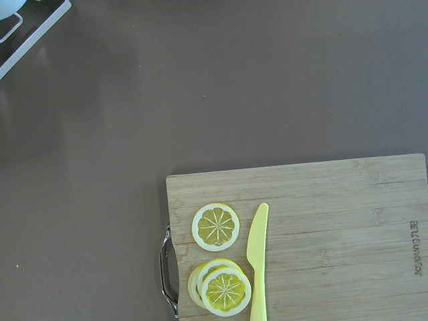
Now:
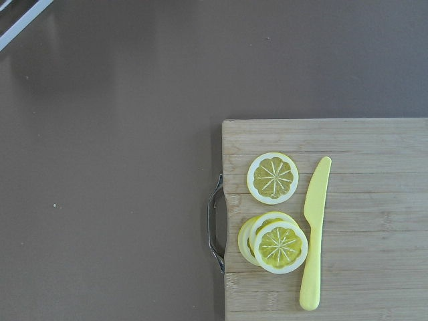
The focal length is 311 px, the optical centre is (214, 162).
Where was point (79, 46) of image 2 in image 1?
[30, 117]
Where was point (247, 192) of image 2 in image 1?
[193, 242]
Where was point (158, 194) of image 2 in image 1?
[112, 248]
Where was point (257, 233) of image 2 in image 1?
[203, 280]
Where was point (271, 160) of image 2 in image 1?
[213, 211]
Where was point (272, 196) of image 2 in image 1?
[216, 243]
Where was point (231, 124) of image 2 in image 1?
[174, 179]
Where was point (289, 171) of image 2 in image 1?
[230, 219]
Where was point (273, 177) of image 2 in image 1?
[215, 226]
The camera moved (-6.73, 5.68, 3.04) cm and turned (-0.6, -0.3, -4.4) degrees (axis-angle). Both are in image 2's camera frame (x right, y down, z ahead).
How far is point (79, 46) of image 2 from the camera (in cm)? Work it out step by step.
Match in image 1: (30, 117)
Lens distortion: small
With the camera's turn undone = (30, 117) rotated by (0.6, 0.3, 4.4) degrees = (36, 100)
Shift in y = 100 - 46 = 54 px
Pixels from centre = 100 - 162 = -62 px
Depth = (focal length * move down - pixels from centre * move ahead) / shift = (311 * 5.68 - (-62) * 3.04) / 54 = (1766.48 - (-188.48)) / 54 = 1954.96 / 54 = 36.2 cm
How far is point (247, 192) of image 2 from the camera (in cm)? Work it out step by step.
Match in image 1: (193, 242)
Lens distortion: small
With the camera's turn undone = (193, 242) rotated by (0.6, 0.3, 4.4) degrees = (189, 237)
Shift in x = 189 - 247 = -58 px
Pixels from centre = 189 - 214 = -25 px
Depth = (focal length * move right - pixels from centre * move ahead) / shift = (311 * (-6.73) - (-25) * 3.04) / (-58) = (-2093.03 - (-76)) / (-58) = -2017.03 / (-58) = 34.8 cm
